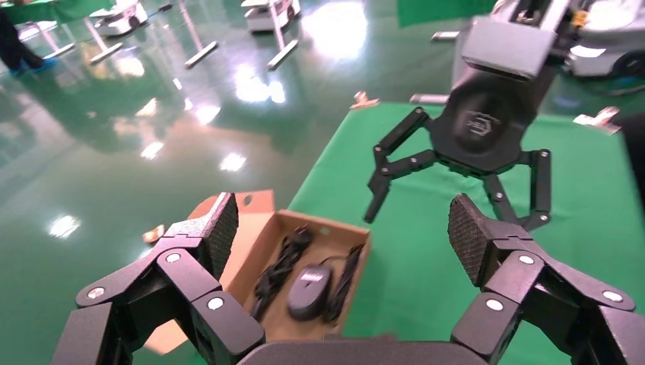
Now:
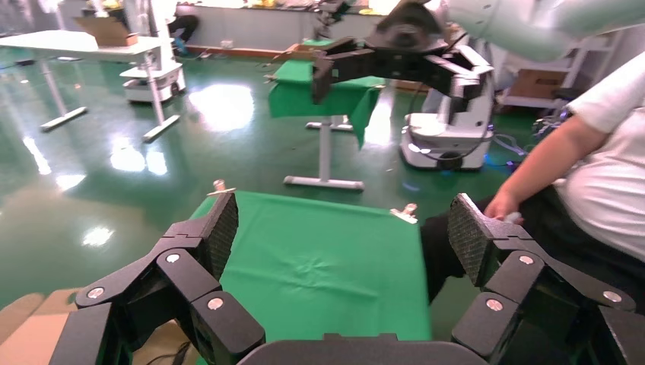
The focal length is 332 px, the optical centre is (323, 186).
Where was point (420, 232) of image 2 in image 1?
[625, 143]
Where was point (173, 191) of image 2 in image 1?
[296, 118]
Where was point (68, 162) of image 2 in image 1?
[207, 95]
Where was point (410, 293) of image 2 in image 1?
[617, 215]
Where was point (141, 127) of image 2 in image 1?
[264, 56]
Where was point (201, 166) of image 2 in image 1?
[322, 91]
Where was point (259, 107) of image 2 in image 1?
[374, 24]
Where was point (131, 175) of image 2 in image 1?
[259, 104]
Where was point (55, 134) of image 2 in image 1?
[195, 70]
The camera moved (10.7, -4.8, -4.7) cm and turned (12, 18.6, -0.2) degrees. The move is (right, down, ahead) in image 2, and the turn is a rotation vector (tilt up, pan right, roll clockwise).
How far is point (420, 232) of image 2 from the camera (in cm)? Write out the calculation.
Match in image 1: (625, 143)
Lens distortion: small
Corrected for the turn = (625, 143) rotated by (-12, -18.6, 0.2) degrees = (468, 216)
Disparity in x = 468 − 420 = 48 px
Pixels from centre = 468 − 323 = 145 px
Depth = (focal length × move right − pixels from centre × move ahead) / disparity = (332 × 10.7 − 145 × (-4.7)) / 48 = (3552.4 − (-681.5)) / 48 = 4233.9 / 48 = 88.2 cm
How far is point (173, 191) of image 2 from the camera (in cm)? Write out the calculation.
Match in image 1: (296, 118)
Lens distortion: small
Corrected for the turn = (296, 118) rotated by (-12, -18.6, 0.2) degrees = (182, 186)
Disparity in x = 182 − 173 = 9 px, too small to triangulate
Estimated depth ≈ 233.3 cm
